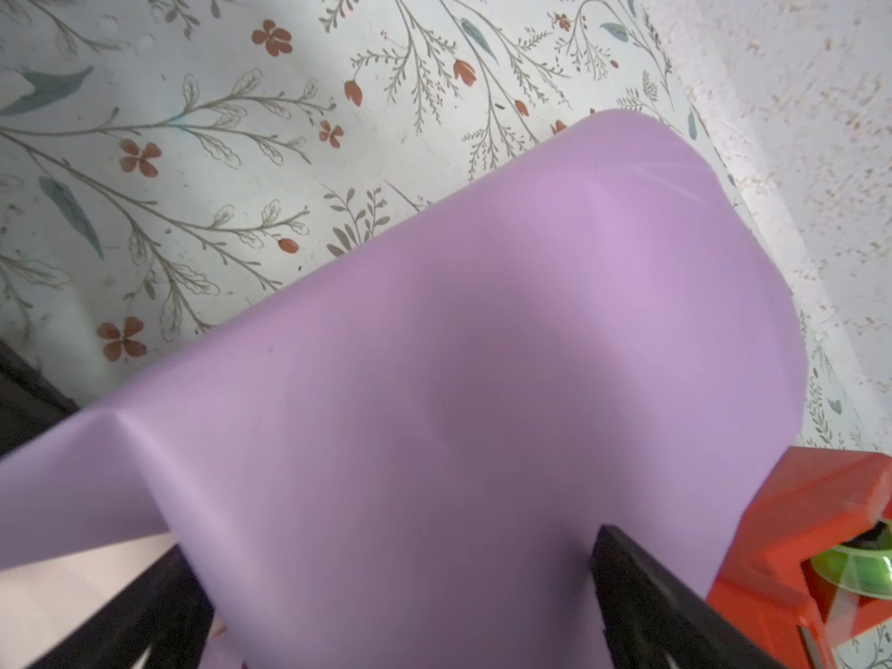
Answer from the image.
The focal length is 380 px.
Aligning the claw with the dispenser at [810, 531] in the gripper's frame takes 0.199 m right and 0.079 m down.
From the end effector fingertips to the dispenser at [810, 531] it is 0.224 m.
